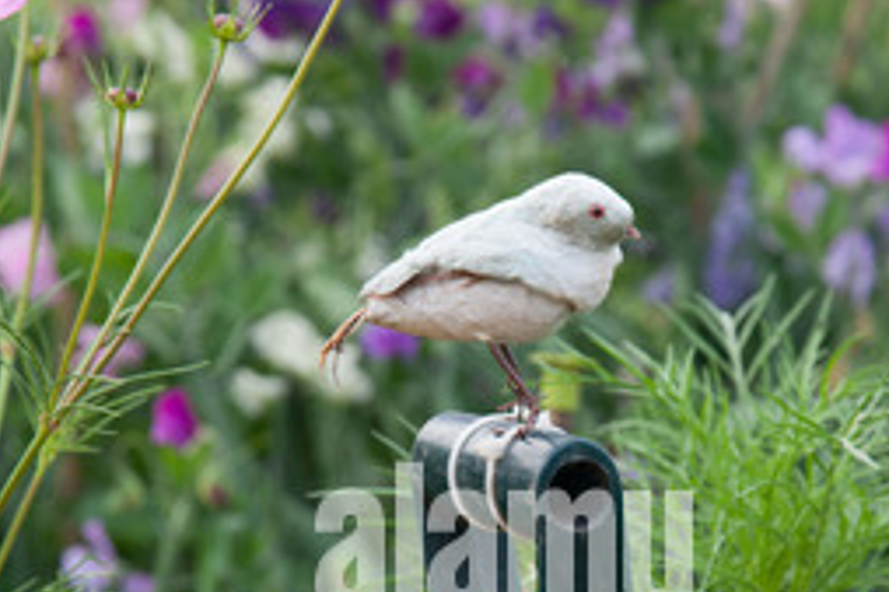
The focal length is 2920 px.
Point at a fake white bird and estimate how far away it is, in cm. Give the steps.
Position in the image: (505, 271)
Edge pixels: (323, 348), (631, 218)
Size in pixels = sqrt((631 - 323)^2 + (348 - 218)^2) = 334 px
Physical size: about 11.8 cm
Distance = focal length * physical size / size in pixels = 2920 * 11.8 / 334 = 103.2 cm
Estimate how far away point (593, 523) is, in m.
1.010
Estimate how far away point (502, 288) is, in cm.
102.5
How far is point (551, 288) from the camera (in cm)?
102.7
